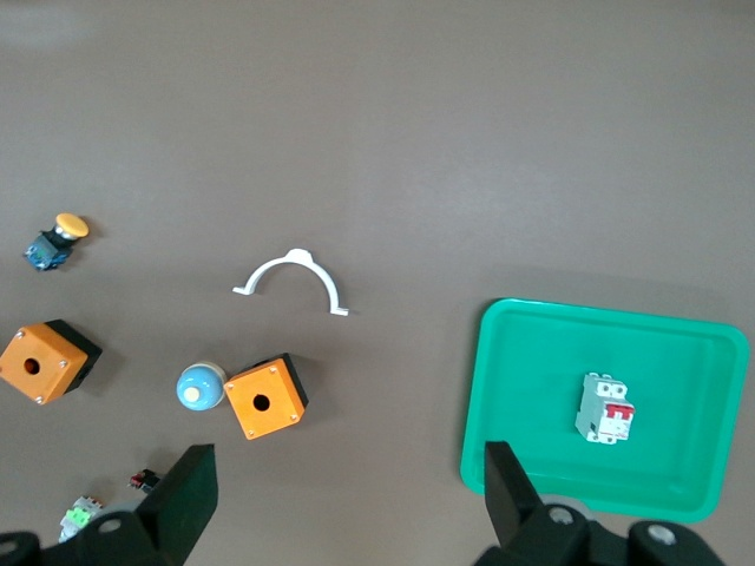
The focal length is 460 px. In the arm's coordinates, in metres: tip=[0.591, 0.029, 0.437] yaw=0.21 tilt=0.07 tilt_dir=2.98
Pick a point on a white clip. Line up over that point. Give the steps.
White clip: pixel (297, 256)
Going straight down, the gripper lands at: (392, 299)
Error right in the picture ≈ -0.120 m
Error up in the picture ≈ 0.058 m
Picture right, in the arm's axes = (cos(yaw), sin(yaw)) = (cos(0.21), sin(0.21)) = (0.978, 0.208)
Picture up, in the arm's axes = (-sin(yaw), cos(yaw)) = (-0.208, 0.978)
Move = error right × picture right + error up × picture up = -0.120 × (0.978, 0.208) + 0.058 × (-0.208, 0.978) = (-0.129, 0.032) m
Goal = tip + move = (0.591, 0.029) + (-0.129, 0.032) = (0.462, 0.061) m
Length of the move = √((-0.129)² + 0.032²) = 0.133 m
Lined up already (within 0.02 m)? 0.133 ≥ 0.02, so no
